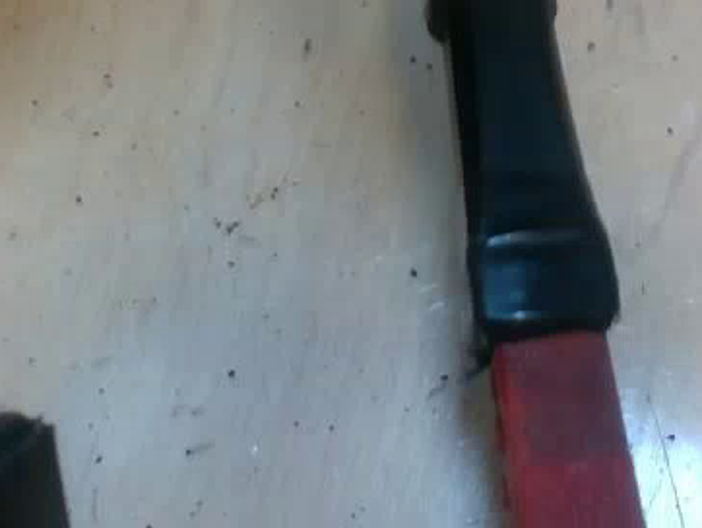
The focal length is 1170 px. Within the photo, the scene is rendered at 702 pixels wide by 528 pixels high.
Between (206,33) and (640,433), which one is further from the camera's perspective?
(206,33)

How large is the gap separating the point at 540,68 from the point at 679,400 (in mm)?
92

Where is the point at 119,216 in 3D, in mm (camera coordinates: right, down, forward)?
(-58, -12, 298)

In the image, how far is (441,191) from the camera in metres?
0.289

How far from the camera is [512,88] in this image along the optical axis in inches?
8.44

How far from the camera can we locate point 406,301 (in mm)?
281

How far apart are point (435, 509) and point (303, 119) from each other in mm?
103

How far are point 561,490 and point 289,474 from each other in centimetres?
8.1

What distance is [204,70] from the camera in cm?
30.8

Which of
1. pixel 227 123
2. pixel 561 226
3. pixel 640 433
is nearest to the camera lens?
pixel 561 226

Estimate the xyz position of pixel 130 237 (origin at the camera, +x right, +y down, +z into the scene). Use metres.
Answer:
(-0.055, -0.007, 0.296)

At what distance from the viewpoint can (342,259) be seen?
0.287 m

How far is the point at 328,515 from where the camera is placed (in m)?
0.268

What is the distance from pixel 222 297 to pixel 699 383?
0.114 m

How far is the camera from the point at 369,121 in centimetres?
29.7

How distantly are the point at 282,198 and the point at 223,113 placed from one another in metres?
0.029

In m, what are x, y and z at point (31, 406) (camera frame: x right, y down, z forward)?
(-0.075, 0.034, 0.286)

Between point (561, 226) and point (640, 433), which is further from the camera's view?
point (640, 433)

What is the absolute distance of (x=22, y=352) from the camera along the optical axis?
0.290 m

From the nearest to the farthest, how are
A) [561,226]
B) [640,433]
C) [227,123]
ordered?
1. [561,226]
2. [640,433]
3. [227,123]

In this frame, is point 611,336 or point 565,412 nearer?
point 565,412

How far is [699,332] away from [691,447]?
26 millimetres

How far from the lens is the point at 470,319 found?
27.7 centimetres
